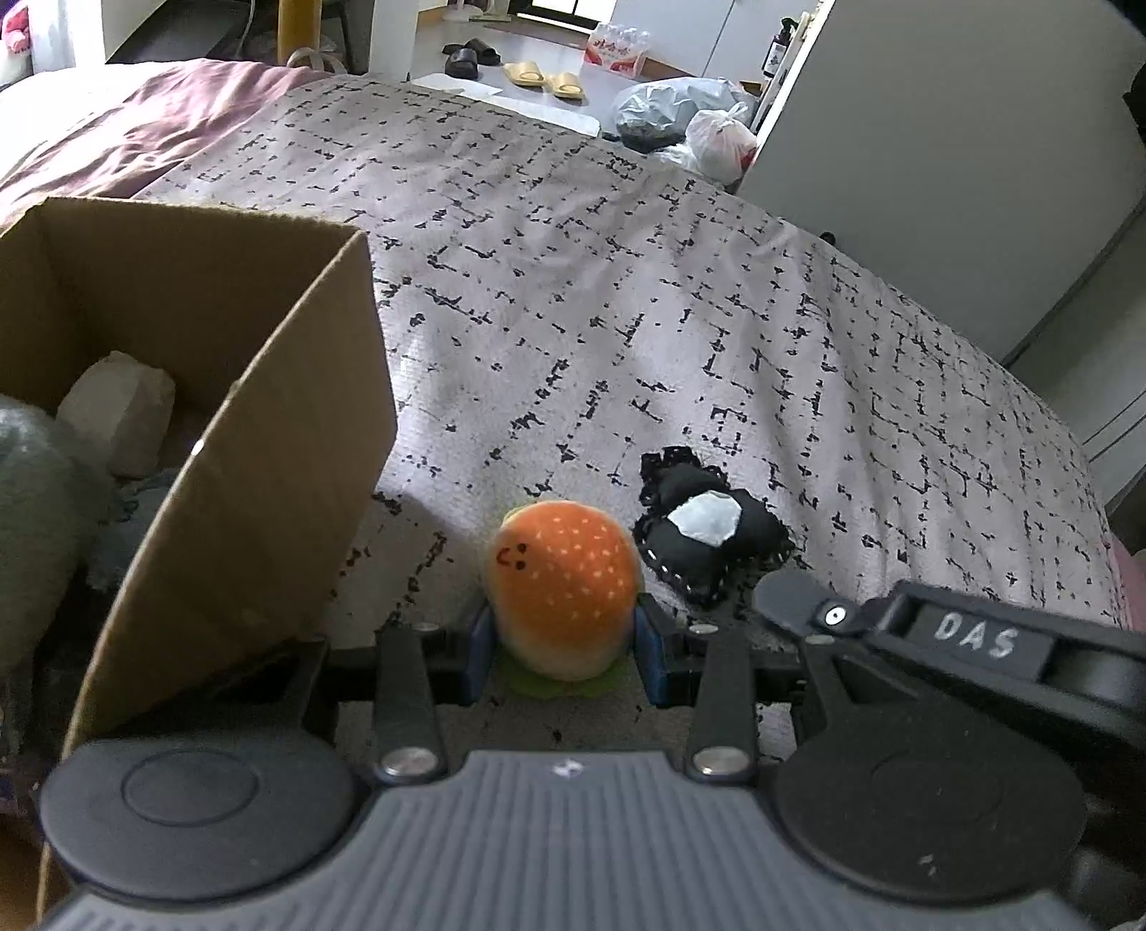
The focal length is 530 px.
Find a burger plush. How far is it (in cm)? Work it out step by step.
Location: (563, 567)
Edge pixels: (543, 675), (576, 503)
Size in the image = √((576 - 543)² + (675 - 503)²) = 175 px
Real size ≈ 4.5 cm
Distance from the camera = focal length · real size / size in the image = 530 · 4.5 / 175 = 13.6 cm
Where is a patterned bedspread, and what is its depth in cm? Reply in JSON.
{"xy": [582, 309], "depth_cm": 24.8}
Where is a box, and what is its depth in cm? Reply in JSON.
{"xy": [256, 311], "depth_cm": 12.1}
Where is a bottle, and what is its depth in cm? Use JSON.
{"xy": [778, 49], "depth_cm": 98.5}
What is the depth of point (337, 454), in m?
0.116
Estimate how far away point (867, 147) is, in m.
0.892
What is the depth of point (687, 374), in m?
0.241
